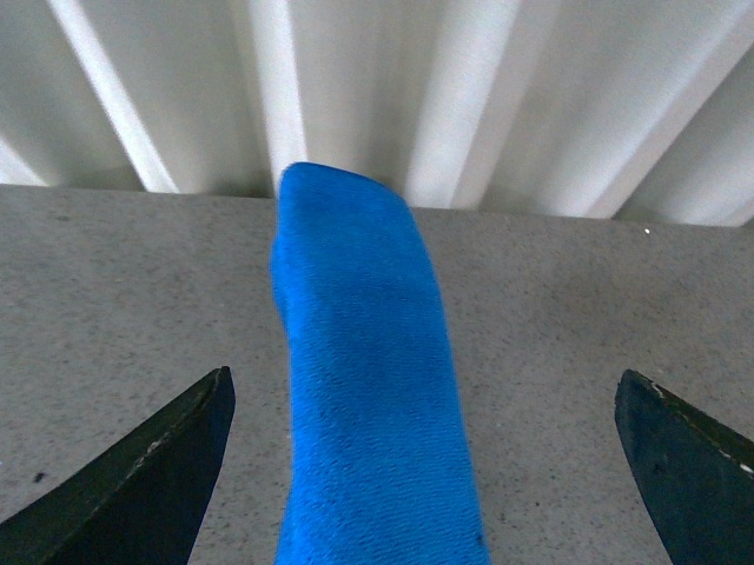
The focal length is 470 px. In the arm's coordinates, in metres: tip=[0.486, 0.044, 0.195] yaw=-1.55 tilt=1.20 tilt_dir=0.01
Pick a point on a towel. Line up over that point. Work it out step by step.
Towel: at (383, 491)
Going straight down, the gripper lands at: (376, 531)
Offset right in the picture ≈ 0.003 m
Offset up in the picture ≈ 0.017 m
Picture right, in the arm's axes = (cos(yaw), sin(yaw)) = (cos(-1.55), sin(-1.55)) = (0.021, -1.000)
Picture up, in the arm's axes = (-sin(yaw), cos(yaw)) = (1.000, 0.021)
Move = offset right × picture right + offset up × picture up = 0.003 × (0.021, -1.000) + 0.017 × (1.000, 0.021) = (0.017, -0.003) m
New position = tip + move = (0.486, 0.044) + (0.017, -0.003) = (0.503, 0.041) m
Length of the move = √(0.017² + (-0.003)²) = 0.017 m
Lined up before the move (within 0.02 m)? 0.017 < 0.02, so yes
